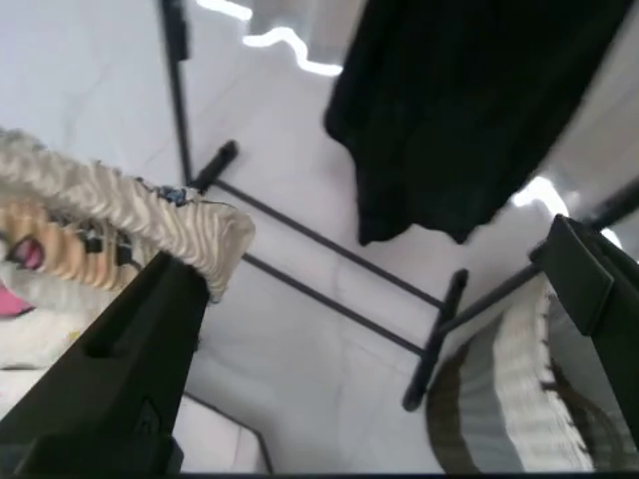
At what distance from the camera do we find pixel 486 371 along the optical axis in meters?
0.760

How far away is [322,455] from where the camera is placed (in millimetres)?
929

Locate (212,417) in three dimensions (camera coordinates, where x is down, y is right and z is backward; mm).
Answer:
(281, -167, -690)

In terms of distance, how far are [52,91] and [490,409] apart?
1.310 meters

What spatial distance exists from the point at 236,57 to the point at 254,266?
69.7cm

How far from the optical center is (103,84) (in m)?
1.230

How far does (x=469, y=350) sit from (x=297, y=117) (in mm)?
830

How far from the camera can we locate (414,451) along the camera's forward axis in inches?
37.53

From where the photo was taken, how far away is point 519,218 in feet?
4.254

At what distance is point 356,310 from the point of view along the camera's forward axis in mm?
1089

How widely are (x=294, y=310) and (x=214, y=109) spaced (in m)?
0.637

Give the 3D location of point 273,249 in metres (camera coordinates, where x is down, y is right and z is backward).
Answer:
(0.025, -0.114, -1.119)

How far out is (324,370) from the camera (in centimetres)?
101.0

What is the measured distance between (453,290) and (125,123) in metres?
0.996

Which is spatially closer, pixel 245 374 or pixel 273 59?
pixel 245 374

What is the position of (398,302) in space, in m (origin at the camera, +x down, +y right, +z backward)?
(0.167, 0.212, -1.121)

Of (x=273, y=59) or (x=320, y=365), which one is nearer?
(x=320, y=365)

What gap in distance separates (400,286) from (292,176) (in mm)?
430

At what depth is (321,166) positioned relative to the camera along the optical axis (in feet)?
4.110

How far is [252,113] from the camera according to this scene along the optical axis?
128.6cm

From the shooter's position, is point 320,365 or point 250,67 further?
point 250,67
